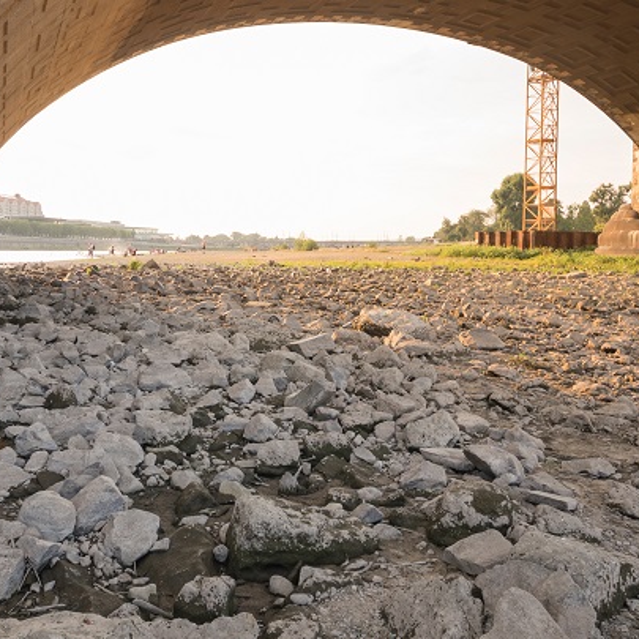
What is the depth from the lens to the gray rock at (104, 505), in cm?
263.7
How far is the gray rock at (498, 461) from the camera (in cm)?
312.1
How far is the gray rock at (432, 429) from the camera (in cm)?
353.5
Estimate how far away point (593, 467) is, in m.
3.203
